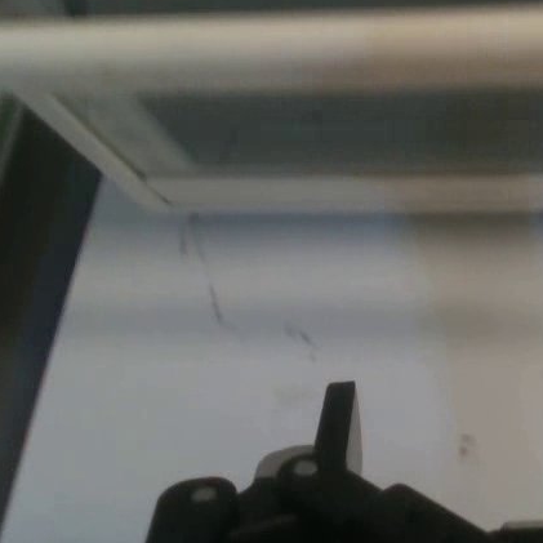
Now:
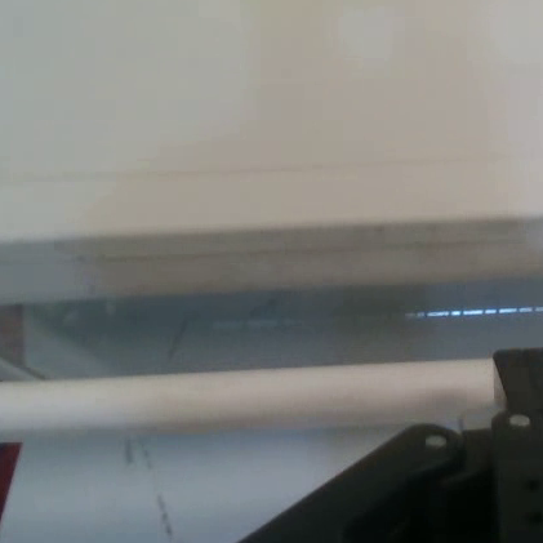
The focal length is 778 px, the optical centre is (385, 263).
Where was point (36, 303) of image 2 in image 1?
out of view
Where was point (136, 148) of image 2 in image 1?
out of view
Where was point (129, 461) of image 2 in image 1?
[184, 254]
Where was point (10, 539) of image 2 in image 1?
[75, 317]
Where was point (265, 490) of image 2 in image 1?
[309, 286]
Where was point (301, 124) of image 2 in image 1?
out of view
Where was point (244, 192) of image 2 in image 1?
out of view
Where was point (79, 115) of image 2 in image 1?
out of view
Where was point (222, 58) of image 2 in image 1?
out of view
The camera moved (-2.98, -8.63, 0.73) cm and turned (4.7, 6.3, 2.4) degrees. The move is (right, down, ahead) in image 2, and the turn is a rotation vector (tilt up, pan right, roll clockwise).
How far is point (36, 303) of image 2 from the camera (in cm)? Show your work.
In image 1: out of view, so can't triangulate
Estimated depth: about 27.8 cm
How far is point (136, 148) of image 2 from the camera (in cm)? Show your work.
In image 1: out of view, so can't triangulate
Estimated depth: about 25.1 cm
